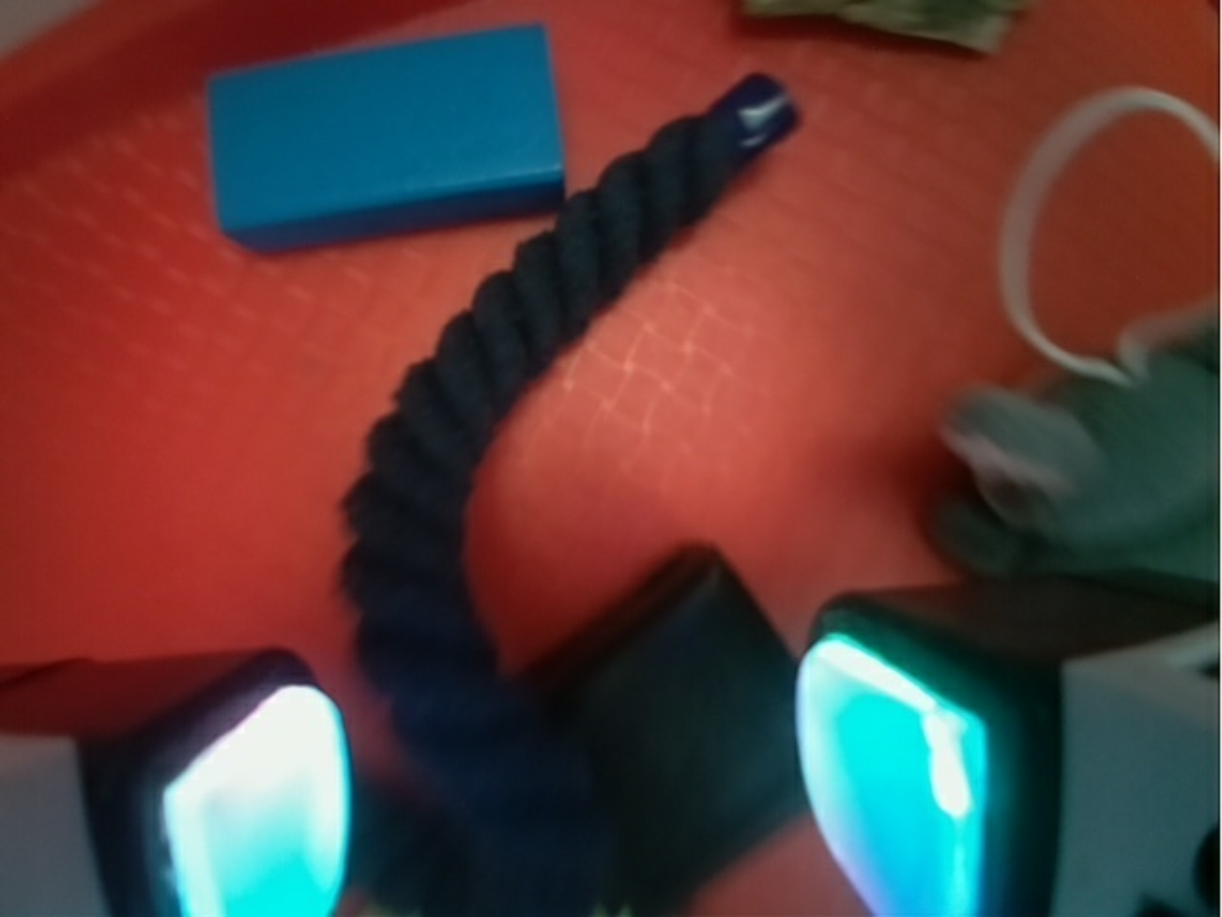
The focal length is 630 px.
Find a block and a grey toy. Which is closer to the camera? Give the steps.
Block: at (390, 136), depth ≈ 10.4 cm
Grey toy: at (1089, 488), depth ≈ 8.1 cm
Comparison: 8.1 < 10.4
Closer to the camera: grey toy
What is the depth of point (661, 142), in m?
0.100
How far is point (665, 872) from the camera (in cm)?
9.4
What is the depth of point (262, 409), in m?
0.117
